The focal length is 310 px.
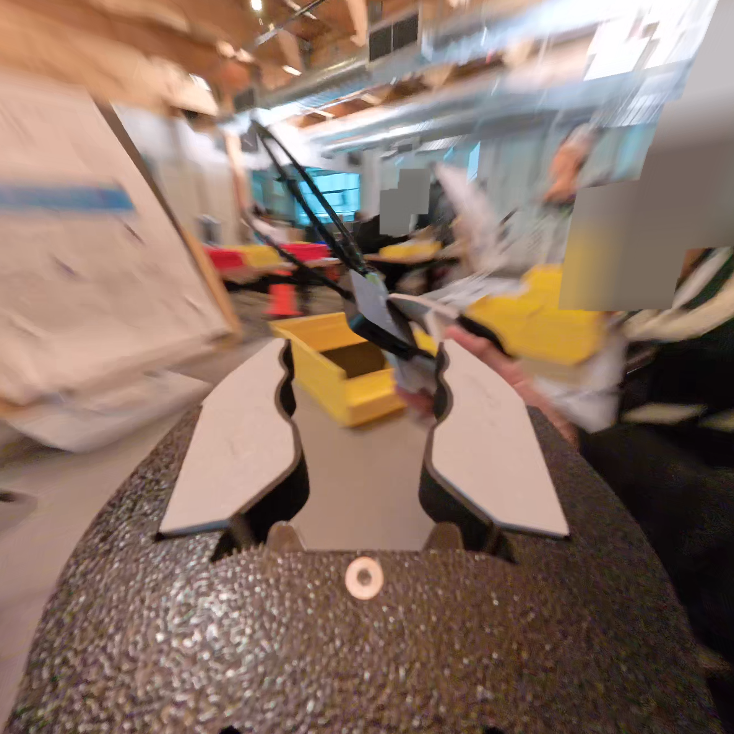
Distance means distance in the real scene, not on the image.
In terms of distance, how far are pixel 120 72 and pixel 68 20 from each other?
3.613 ft

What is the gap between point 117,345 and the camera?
421 mm

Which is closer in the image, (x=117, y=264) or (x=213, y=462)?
(x=213, y=462)

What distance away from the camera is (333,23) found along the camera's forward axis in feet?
11.323

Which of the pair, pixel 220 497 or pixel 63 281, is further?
pixel 63 281

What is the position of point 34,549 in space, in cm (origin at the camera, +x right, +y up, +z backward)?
(-31.1, -17.1, -28.8)

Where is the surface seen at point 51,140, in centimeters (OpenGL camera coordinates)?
(-44.7, 32.1, -43.6)

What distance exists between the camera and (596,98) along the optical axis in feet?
14.835

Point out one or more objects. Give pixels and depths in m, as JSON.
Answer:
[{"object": "yellow bin", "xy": [341, 380], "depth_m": 0.425}]

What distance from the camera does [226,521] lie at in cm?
6.1

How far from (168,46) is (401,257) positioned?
4449mm

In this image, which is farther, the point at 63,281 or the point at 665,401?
the point at 665,401

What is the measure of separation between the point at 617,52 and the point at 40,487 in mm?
6375

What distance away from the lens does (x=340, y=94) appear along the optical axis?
400.4 centimetres

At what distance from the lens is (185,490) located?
6.6 cm

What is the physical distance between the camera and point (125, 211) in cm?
47.5

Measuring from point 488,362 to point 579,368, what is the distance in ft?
1.889

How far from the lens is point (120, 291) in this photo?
1.457ft
